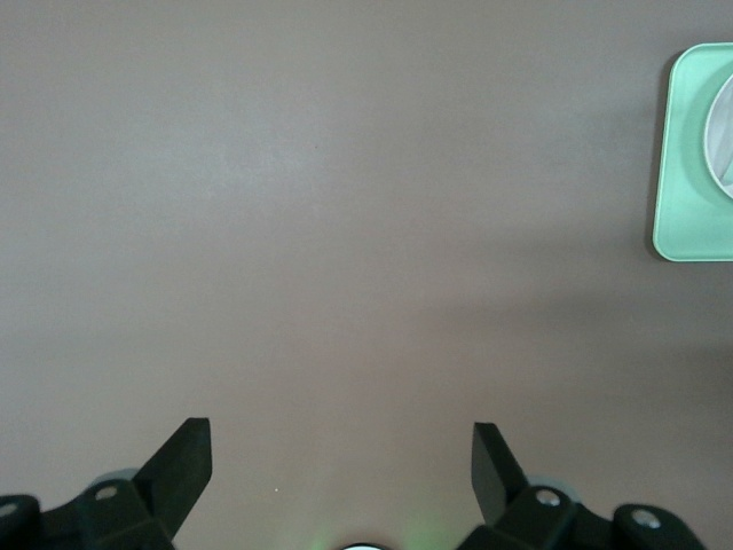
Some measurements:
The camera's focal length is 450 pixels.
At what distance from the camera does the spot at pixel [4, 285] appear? 63.6 cm
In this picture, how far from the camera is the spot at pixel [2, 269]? 63.1 cm
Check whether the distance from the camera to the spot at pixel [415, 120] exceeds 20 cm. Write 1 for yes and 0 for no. 1
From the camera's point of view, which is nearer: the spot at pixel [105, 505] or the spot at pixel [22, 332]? the spot at pixel [105, 505]
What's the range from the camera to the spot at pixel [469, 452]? 65.3 cm
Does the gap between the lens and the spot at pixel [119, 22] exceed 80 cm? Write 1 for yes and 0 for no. 0
